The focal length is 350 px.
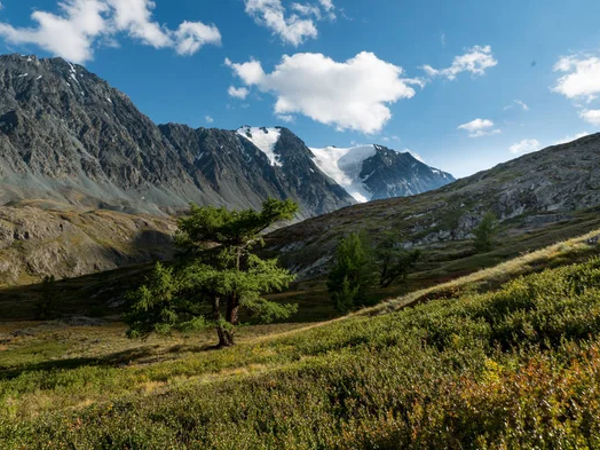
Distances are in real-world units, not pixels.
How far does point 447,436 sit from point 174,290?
23.1 meters

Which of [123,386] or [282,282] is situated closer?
[123,386]

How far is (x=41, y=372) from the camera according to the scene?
67.8 feet

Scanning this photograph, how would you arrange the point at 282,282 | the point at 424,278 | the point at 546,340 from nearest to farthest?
the point at 546,340 → the point at 282,282 → the point at 424,278

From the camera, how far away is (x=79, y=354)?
31987mm

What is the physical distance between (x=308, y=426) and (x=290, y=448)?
3.53 ft

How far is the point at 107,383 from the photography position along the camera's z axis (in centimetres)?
1654

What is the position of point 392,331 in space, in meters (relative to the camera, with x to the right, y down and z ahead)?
(3.16, 3.66, 11.78)

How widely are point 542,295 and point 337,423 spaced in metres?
7.64

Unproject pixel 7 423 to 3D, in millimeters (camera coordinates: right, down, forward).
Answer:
(-7116, 4834, 8634)

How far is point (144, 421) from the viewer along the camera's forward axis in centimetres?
719

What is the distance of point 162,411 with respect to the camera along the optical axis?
7779 millimetres

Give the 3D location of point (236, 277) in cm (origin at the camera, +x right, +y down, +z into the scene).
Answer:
(-442, 371, 2433)

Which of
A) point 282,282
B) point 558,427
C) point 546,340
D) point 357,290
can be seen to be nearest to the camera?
point 558,427

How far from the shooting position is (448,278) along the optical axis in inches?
2136

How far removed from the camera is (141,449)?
238 inches

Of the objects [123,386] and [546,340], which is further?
[123,386]

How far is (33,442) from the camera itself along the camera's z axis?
714 cm

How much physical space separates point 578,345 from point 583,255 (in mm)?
14656

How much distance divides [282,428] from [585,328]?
20.3ft

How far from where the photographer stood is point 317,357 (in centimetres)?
1119

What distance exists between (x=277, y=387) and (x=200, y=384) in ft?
14.9
